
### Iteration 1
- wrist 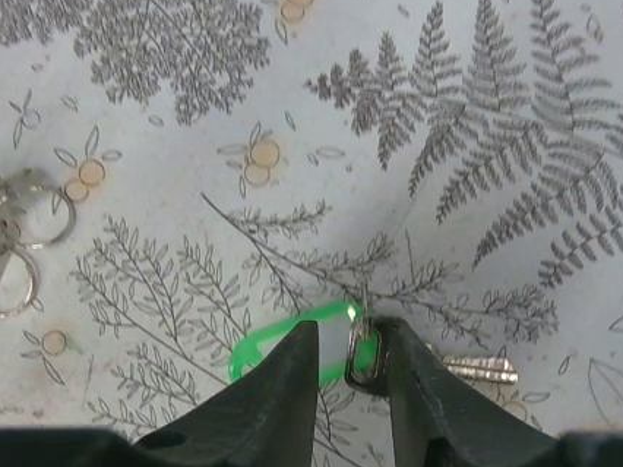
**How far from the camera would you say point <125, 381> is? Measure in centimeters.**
18.6 centimetres

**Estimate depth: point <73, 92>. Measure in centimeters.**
21.1 centimetres

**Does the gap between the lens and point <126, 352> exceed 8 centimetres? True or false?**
True


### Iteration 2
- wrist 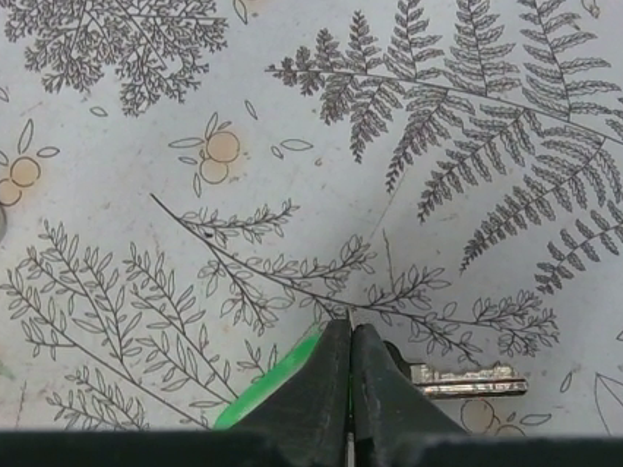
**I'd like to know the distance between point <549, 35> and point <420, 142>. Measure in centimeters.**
5.1 centimetres

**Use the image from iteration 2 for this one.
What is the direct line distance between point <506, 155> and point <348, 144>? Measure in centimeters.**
4.5 centimetres

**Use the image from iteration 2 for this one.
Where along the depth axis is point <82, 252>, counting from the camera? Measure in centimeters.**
17.1 centimetres

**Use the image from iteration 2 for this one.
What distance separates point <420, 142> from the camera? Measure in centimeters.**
16.6 centimetres

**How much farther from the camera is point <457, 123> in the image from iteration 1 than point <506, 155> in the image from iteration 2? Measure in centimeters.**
2.6 centimetres

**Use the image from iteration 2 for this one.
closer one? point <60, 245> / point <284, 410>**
Point <284, 410>

